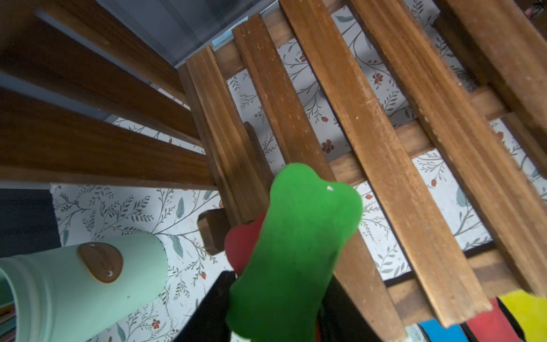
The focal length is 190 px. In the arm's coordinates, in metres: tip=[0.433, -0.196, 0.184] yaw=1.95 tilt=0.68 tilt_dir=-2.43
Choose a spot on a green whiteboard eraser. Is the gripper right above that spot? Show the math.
Green whiteboard eraser: at (293, 251)
Spot straight below the gripper: (273, 279)
Offset right in the picture ≈ 0.013 m
Offset up in the picture ≈ 0.017 m
Picture right, in the arm's axes = (cos(yaw), sin(yaw)) = (cos(1.95), sin(1.95)) = (-0.370, 0.929)
Picture up, in the arm's axes = (-sin(yaw), cos(yaw)) = (-0.929, -0.370)
Move = offset right × picture right + offset up × picture up = 0.013 × (-0.370, 0.929) + 0.017 × (-0.929, -0.370) = (-0.021, 0.006) m
Target = tip + move = (0.433, -0.196) + (-0.021, 0.006) = (0.412, -0.190) m
Distance to move = √((-0.021)² + 0.006²) = 0.022 m
Lined up (within 0.02 m)? 0.022 ≥ 0.02, so no
